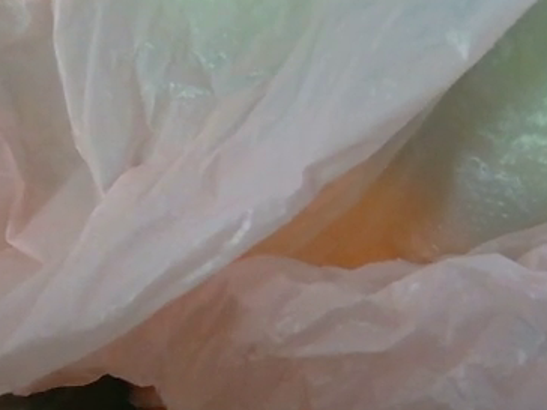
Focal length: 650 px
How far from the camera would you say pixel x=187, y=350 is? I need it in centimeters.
roughly 9.2 centimeters
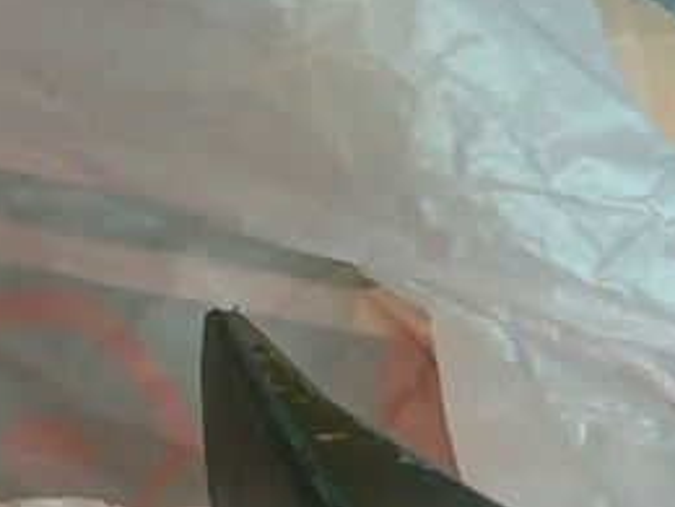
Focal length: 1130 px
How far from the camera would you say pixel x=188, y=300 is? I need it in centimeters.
roughly 26.9 centimeters
